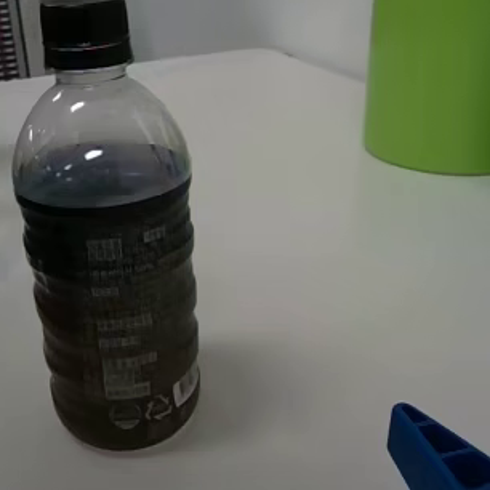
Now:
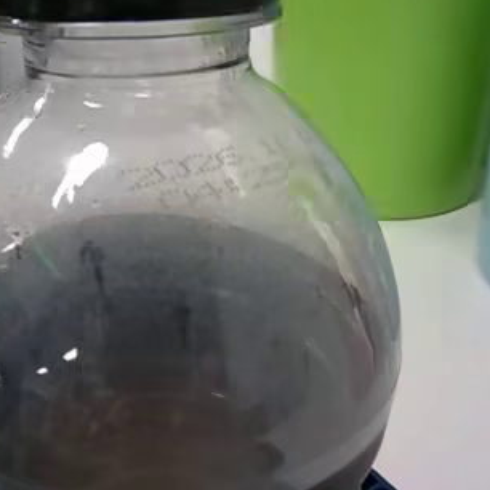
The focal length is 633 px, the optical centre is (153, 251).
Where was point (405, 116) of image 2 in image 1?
[469, 89]
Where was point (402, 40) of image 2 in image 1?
[471, 29]
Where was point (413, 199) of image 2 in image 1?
[471, 159]
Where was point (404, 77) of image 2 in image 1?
[470, 58]
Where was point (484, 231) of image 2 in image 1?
out of view
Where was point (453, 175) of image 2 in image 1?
out of view
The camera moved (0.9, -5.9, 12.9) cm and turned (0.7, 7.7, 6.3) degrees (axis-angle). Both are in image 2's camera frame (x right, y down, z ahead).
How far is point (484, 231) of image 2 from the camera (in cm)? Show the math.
Match in image 1: out of view, so can't triangulate
Estimated depth ~ 35.4 cm
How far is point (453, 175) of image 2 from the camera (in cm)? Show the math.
Match in image 1: out of view, so can't triangulate
Estimated depth ~ 40.9 cm
